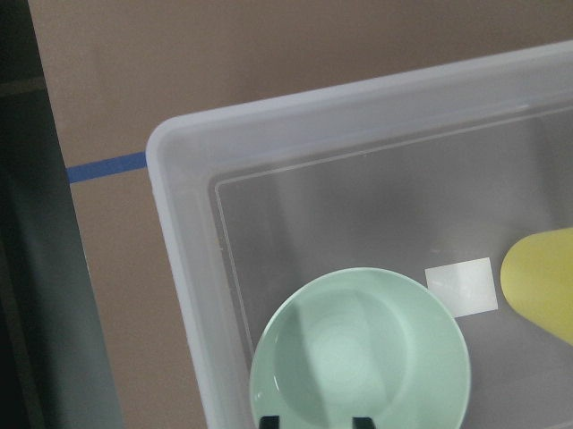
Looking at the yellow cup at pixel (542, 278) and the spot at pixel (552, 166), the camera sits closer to the yellow cup at pixel (542, 278).
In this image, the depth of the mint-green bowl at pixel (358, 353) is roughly 26.8 centimeters.
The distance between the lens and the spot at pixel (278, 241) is 26.9 centimeters.
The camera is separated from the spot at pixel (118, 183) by 26.2 centimeters.
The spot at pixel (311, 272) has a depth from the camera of 27.0 centimeters.
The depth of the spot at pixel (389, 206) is 27.5 centimeters.
